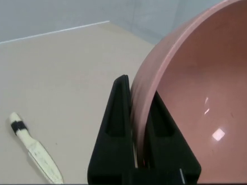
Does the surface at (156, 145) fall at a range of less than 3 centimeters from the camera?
no
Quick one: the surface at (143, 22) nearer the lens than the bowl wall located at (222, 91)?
no
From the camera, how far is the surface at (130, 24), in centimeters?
102.1 centimeters
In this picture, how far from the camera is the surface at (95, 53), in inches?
26.6 inches
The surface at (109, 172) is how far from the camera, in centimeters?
6.2 centimeters
